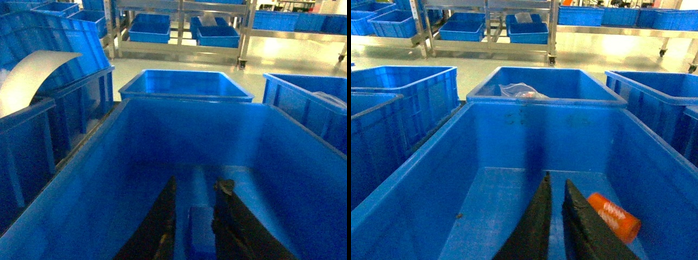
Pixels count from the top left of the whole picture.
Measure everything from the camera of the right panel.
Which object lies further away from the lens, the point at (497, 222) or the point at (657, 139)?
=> the point at (497, 222)
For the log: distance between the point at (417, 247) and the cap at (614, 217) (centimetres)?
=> approx. 26.0 centimetres
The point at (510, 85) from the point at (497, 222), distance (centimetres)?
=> approx. 46.5 centimetres
